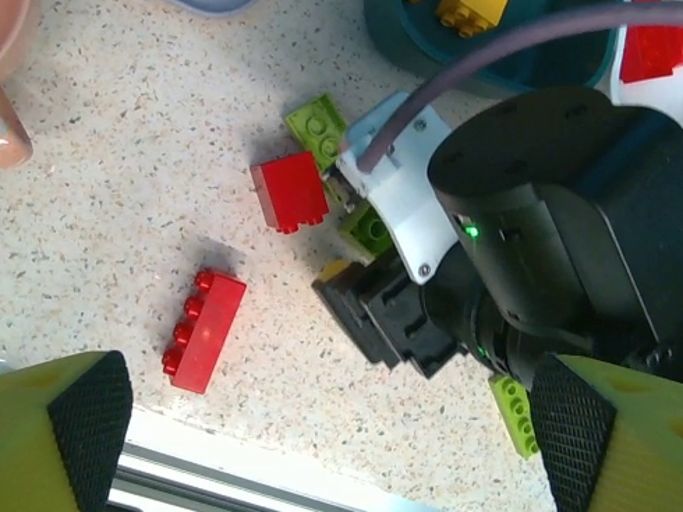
Question: Can you tell whether the red lego near [209, 309] is broader than 5 cm?
1: No
2: Yes
Answer: 1: No

Question: Please give distance of the green lego near [510, 395] from the red lego near [209, 309].
1: 42.0 cm
2: 12.3 cm
3: 22.7 cm
4: 77.6 cm
Answer: 3: 22.7 cm

Question: What does the red lego near [209, 309] measure lengthwise?
1: 6.4 cm
2: 4.0 cm
Answer: 1: 6.4 cm

